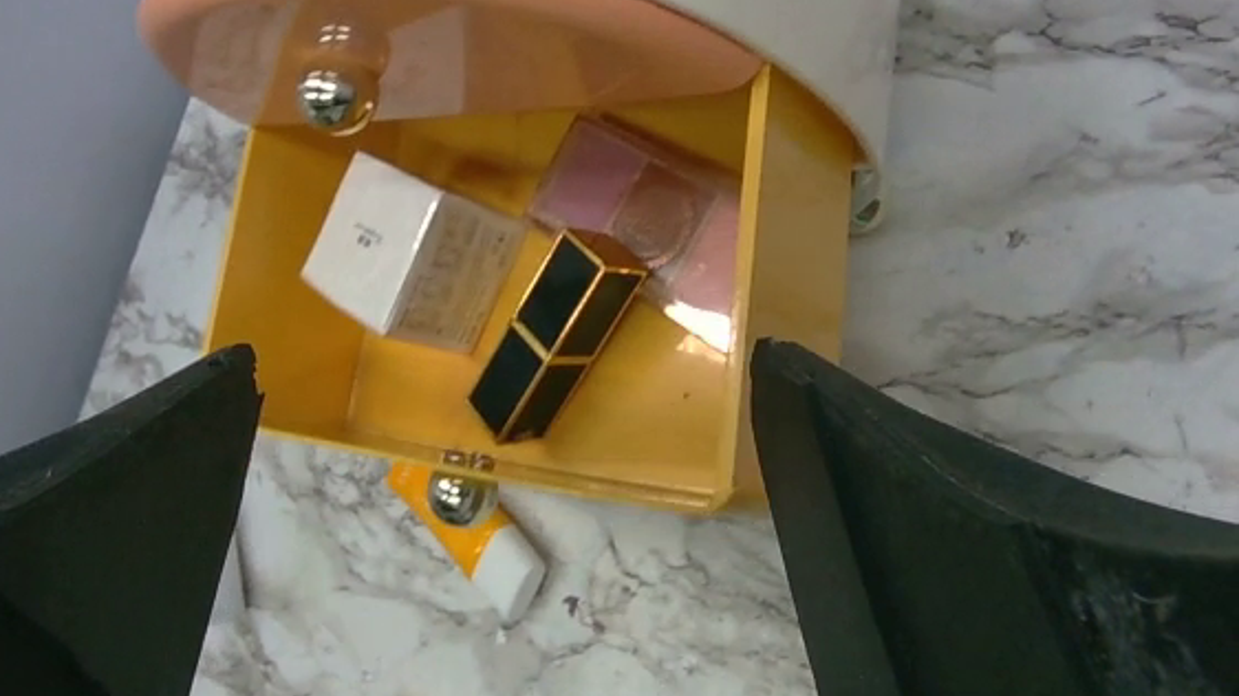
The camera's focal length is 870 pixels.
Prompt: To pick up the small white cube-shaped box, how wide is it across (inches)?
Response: 2.8 inches.

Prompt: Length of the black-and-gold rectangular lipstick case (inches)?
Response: 3.0 inches.

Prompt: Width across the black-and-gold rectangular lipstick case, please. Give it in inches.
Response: 1.2 inches.

